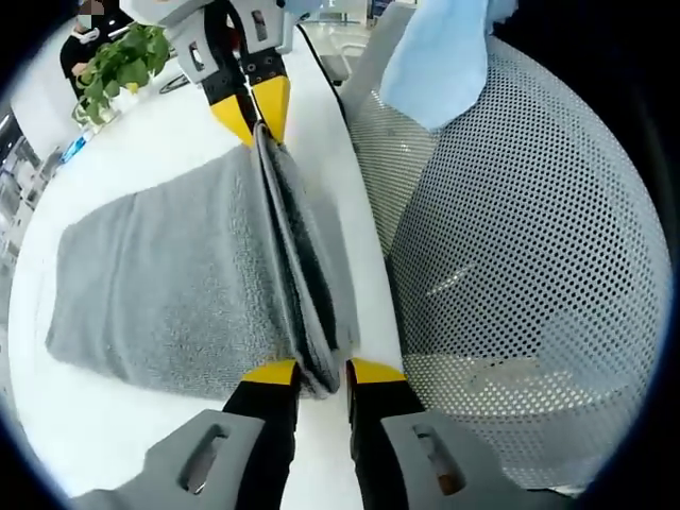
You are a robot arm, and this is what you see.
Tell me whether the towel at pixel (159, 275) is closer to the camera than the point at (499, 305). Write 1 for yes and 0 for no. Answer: 0
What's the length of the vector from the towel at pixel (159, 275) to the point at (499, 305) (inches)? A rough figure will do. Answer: 9
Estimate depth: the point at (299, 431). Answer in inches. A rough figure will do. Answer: 4
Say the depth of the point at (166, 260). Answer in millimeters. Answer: 148
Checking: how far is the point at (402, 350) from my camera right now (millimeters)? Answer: 135
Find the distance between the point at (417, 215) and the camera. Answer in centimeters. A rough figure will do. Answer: 15
